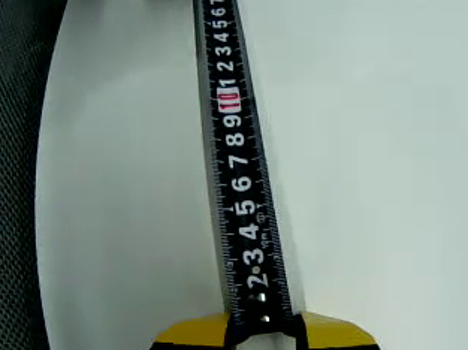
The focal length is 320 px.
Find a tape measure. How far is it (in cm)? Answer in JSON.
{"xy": [242, 208], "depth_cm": 12.8}
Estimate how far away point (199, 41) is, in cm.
15.8
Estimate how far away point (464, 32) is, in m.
0.159
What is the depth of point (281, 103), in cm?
15.1
